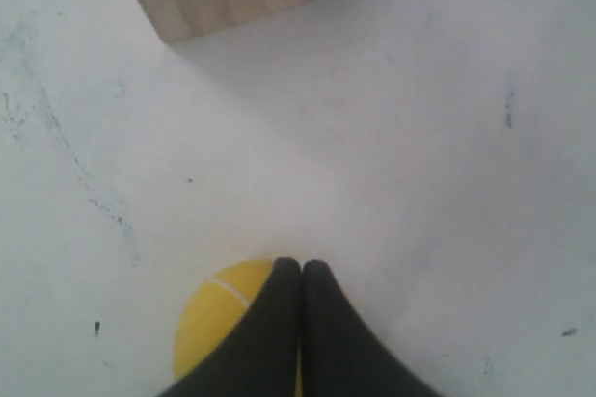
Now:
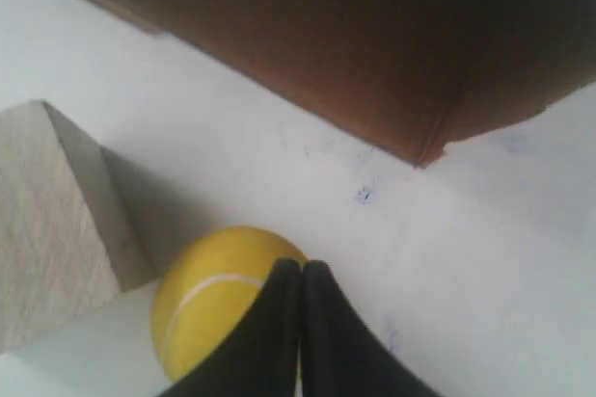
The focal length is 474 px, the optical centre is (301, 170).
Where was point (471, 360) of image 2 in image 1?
[577, 130]
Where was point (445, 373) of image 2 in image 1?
[552, 137]
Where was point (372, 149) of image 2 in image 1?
out of view
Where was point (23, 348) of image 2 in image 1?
[182, 51]
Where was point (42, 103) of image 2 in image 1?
out of view
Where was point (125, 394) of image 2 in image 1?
[269, 107]
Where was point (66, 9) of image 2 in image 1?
out of view
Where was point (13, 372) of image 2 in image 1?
[172, 71]
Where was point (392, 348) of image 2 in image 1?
[507, 108]
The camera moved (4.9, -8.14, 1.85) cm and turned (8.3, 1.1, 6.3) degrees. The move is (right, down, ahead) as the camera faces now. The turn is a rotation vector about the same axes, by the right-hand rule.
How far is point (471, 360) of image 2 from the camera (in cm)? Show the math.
Same point in image 1: (577, 130)
Lens distortion: small
Without the rotation = (577, 130) rotated by (-8.3, -1.1, -6.3) degrees = (561, 170)
Disparity in y = 170 - 360 = -190 px
Pixels from centre = 170 - 170 = 0 px
Depth = (focal length * move down - pixels from centre * move ahead) / disparity = (474 * (-8.14) - 0 * 1.85) / (-190) = (-3858.36 - 0) / (-190) = -3858.36 / (-190) = 20.3 cm
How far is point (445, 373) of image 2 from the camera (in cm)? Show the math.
Same point in image 1: (552, 137)
Lens distortion: small
Without the rotation = (552, 137) rotated by (-8.3, -1.1, -6.3) degrees = (538, 179)
Disparity in y = 179 - 373 = -194 px
Pixels from centre = 179 - 170 = 9 px
Depth = (focal length * move down - pixels from centre * move ahead) / disparity = (474 * (-8.14) - 9 * 1.85) / (-194) = (-3858.36 - 16.65) / (-194) = -3875.01 / (-194) = 20.0 cm
